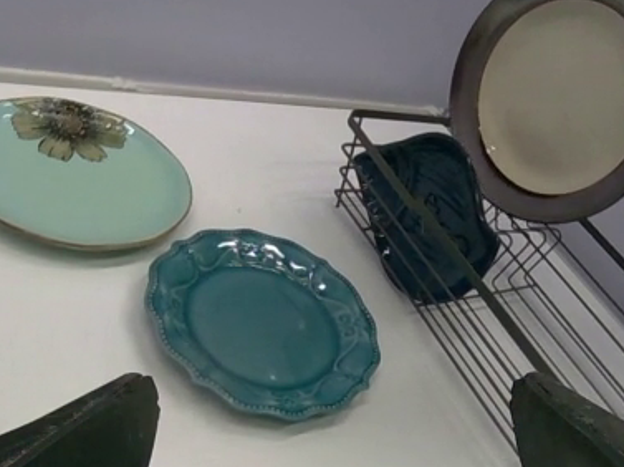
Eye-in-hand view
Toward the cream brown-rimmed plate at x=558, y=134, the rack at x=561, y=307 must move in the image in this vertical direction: up.
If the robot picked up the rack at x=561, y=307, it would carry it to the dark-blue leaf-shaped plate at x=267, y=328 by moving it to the left in the frame.
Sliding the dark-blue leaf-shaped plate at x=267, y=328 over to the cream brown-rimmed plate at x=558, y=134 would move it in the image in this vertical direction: up.
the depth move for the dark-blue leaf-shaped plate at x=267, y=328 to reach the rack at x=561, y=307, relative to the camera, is farther
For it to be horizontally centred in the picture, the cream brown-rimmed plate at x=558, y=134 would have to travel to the left.
